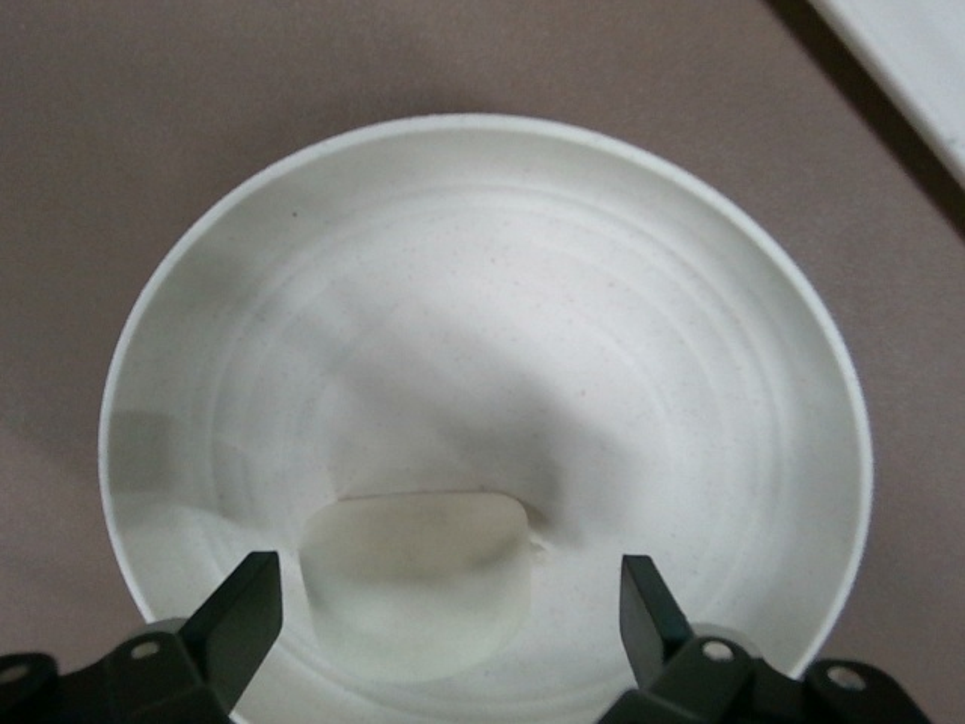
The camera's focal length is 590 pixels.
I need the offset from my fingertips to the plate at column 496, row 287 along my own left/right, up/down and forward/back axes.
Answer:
0.5 inches to the right, 3.3 inches up, 0.0 inches forward
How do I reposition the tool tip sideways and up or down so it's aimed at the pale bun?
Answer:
0.3 inches to the left, 0.2 inches up
